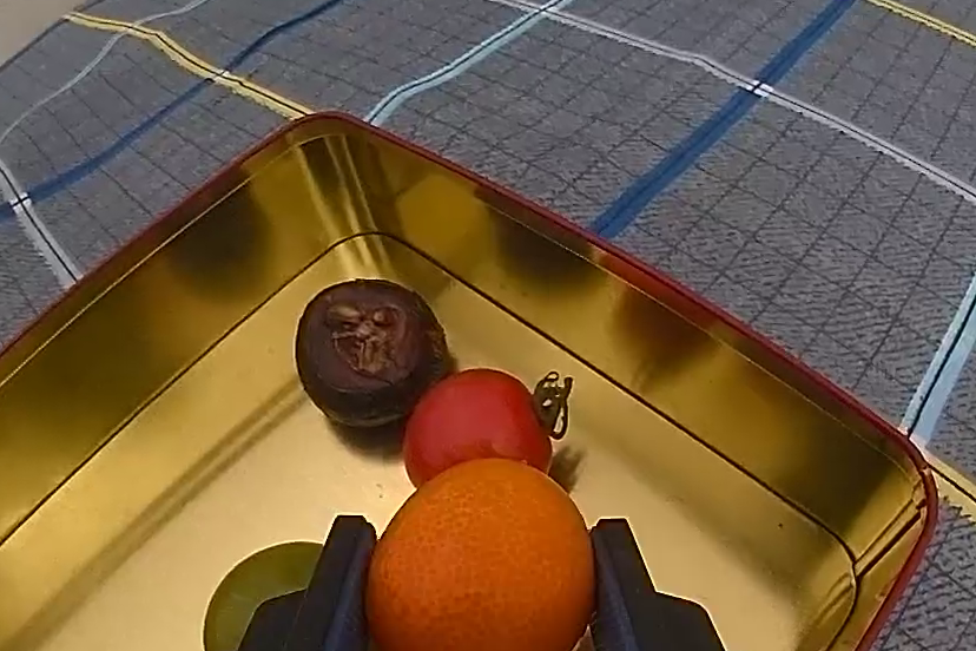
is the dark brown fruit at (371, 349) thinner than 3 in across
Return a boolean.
true
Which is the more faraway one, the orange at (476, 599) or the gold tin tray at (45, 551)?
gold tin tray
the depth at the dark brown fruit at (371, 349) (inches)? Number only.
6.6
